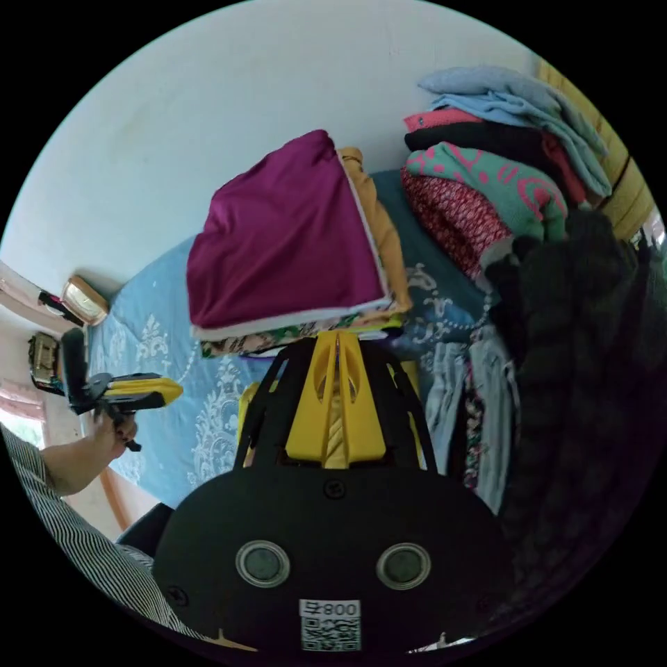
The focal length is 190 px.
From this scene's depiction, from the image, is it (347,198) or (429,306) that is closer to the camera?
(347,198)

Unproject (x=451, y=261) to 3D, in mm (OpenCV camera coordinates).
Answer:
(320, -219, 458)

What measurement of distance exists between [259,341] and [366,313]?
19.5 cm

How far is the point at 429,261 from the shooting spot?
468mm

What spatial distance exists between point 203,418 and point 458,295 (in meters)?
0.826

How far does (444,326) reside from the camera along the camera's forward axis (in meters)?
0.423

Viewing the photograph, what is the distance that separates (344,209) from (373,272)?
0.142 metres

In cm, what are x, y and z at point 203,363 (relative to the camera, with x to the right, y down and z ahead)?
(-43.6, 7.4, 54.7)

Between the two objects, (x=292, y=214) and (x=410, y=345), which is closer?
(x=292, y=214)

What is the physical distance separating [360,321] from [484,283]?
14.87 inches

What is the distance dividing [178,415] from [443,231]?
3.403ft

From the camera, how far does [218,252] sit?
0.335 metres

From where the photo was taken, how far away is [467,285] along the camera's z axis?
43.7 centimetres

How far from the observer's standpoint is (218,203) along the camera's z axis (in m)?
0.353

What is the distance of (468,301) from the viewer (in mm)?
427

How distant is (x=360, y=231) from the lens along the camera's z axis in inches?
11.35

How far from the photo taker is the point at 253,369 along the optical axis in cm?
51.1

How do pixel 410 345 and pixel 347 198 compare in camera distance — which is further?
pixel 410 345

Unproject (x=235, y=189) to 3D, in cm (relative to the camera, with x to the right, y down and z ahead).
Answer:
(-24.6, -36.6, 34.9)

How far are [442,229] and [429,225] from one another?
1.73 inches

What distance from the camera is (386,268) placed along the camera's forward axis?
28.7 centimetres
